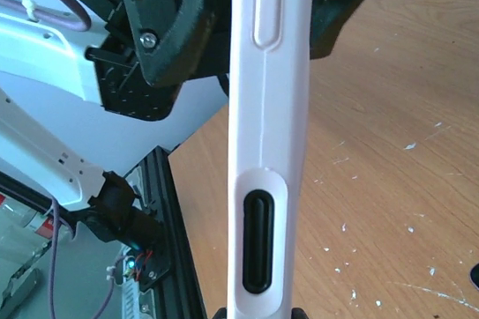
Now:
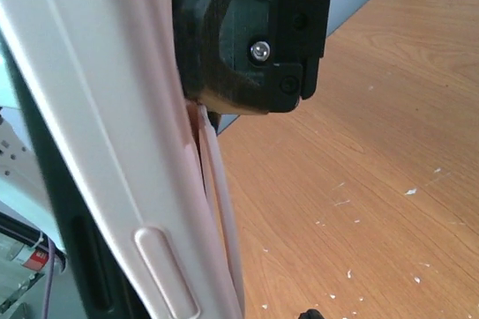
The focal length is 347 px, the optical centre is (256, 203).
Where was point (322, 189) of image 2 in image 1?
[322, 149]
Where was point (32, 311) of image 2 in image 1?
[43, 276]
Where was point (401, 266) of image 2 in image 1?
[396, 217]
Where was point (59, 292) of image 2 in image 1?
[69, 257]
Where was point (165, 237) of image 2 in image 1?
moved
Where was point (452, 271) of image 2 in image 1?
[446, 220]
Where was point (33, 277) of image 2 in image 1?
[45, 245]
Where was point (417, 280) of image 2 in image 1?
[411, 230]
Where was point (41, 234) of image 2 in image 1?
[52, 201]
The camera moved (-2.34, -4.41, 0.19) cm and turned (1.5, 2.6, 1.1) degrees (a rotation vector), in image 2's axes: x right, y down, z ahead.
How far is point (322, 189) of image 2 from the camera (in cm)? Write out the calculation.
Match in image 1: (322, 149)
Lens distortion: small
Without the rotation = (322, 149) rotated by (-1.5, -2.6, -1.1) degrees = (305, 158)
Parallax in y = 158 − 189 = -31 px
Pixels from centre = 158 − 203 = -45 px
Depth = (focal length × move down − pixels from centre × move ahead) ÷ parallax = (347 × (-4.41) − (-45) × 0.19) ÷ (-31) = (-1530.27 − (-8.55)) ÷ (-31) = -1521.72 ÷ (-31) = 49.1 cm
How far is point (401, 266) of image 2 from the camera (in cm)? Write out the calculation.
Match in image 1: (396, 217)
Lens distortion: small
Without the rotation = (396, 217) rotated by (-1.5, -2.6, -1.1) degrees = (378, 223)
Parallax in y = 223 − 266 = -43 px
Pixels from centre = 223 − 203 = 20 px
Depth = (focal length × move down − pixels from centre × move ahead) ÷ parallax = (347 × (-4.41) − 20 × 0.19) ÷ (-43) = (-1530.27 − 3.8) ÷ (-43) = -1534.07 ÷ (-43) = 35.7 cm
